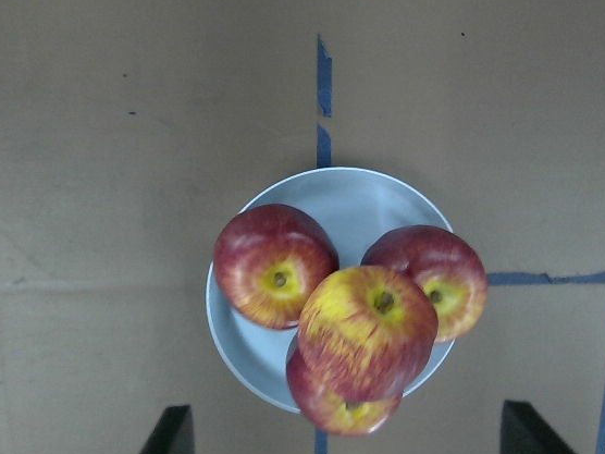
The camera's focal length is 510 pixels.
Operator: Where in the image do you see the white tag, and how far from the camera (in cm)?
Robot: No white tag in view, so I can't say.
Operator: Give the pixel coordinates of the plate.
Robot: [359, 196]
